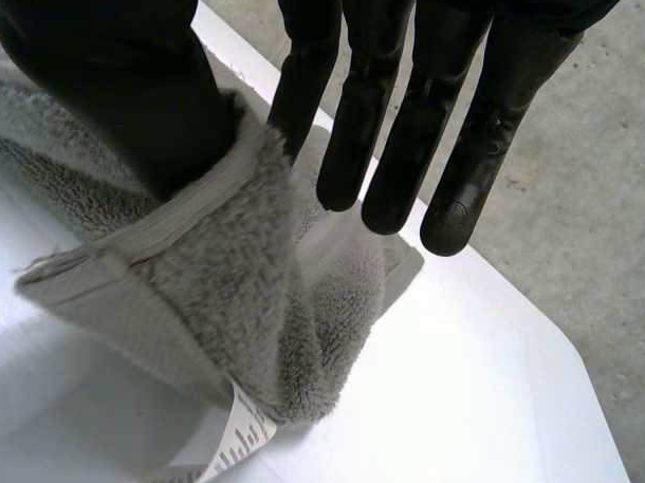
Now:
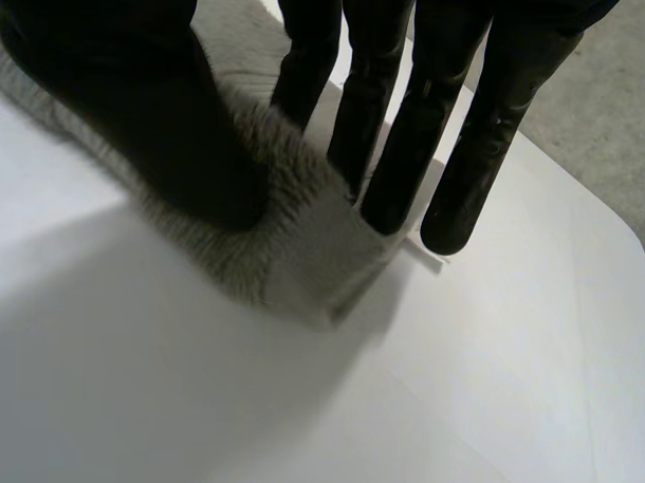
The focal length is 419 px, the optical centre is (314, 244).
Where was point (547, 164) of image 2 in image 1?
[499, 284]
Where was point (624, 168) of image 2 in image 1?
[564, 289]
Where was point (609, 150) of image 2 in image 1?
[551, 273]
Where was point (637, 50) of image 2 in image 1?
[569, 193]
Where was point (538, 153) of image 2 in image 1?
[492, 272]
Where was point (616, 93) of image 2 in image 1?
[555, 225]
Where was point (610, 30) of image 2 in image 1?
[548, 174]
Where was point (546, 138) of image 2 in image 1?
[497, 258]
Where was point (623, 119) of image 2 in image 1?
[562, 248]
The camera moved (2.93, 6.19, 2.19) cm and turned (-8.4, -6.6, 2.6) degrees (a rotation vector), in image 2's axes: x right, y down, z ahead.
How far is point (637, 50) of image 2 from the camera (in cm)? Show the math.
In image 1: (569, 193)
Lens distortion: small
Corrected for the turn = (569, 193) rotated by (8.4, 6.6, -2.6) degrees = (646, 108)
Shift in y = 108 - 50 = 58 px
Pixels from centre = 108 - 244 = -136 px
Depth = (focal length * move down - pixels from centre * move ahead) / shift = (419 * 6.19 - (-136) * 2.19) / 58 = (2593.61 - (-297.84)) / 58 = 2891.45 / 58 = 49.9 cm
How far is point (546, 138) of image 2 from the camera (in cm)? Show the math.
In image 1: (497, 258)
Lens distortion: small
Corrected for the turn = (497, 258) rotated by (8.4, 6.6, -2.6) degrees = (559, 185)
Shift in y = 185 - 138 = 47 px
Pixels from centre = 185 - 244 = -59 px
Depth = (focal length * move down - pixels from centre * move ahead) / shift = (419 * 6.19 - (-59) * 2.19) / 47 = (2593.61 - (-129.21)) / 47 = 2722.82 / 47 = 57.9 cm
